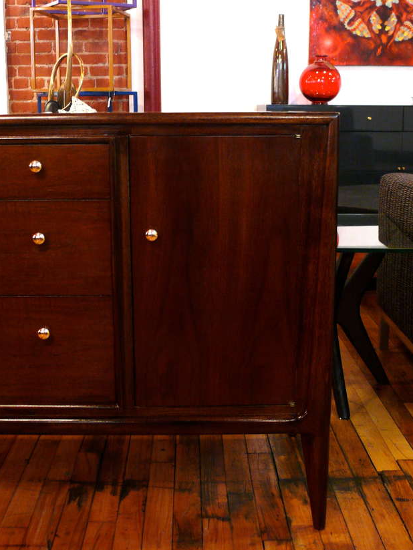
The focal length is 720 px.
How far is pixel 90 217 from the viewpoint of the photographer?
1.67m

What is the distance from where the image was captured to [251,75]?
466 centimetres

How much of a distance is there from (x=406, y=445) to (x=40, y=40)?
141 inches

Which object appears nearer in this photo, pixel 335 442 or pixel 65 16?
pixel 335 442

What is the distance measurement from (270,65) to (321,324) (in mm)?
3269

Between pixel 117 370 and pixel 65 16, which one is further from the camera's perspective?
pixel 65 16

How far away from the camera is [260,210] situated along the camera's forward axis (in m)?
1.65

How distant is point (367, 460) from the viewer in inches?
83.3

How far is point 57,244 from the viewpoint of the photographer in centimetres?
169

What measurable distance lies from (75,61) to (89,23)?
10.1 inches

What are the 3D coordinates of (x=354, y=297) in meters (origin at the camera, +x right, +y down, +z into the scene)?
(0.55, 0.08, 2.65)

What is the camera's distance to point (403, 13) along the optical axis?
181 inches

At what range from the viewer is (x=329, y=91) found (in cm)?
430

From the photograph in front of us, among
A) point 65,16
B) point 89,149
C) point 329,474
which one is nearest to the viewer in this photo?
point 89,149

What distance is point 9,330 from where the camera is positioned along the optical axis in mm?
1745

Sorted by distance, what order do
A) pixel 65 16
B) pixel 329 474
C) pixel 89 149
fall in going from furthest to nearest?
pixel 65 16, pixel 329 474, pixel 89 149

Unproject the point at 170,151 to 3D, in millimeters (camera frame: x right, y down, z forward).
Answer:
(-83, -280, 1629)

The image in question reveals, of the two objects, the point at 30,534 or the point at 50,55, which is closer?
the point at 30,534

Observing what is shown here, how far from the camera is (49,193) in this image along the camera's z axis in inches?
65.4

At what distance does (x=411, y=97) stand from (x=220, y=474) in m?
3.46

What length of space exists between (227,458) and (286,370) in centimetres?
52

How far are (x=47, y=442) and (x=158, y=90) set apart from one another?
114 inches

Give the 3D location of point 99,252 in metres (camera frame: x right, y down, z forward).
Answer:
(-0.25, -0.05, 1.69)
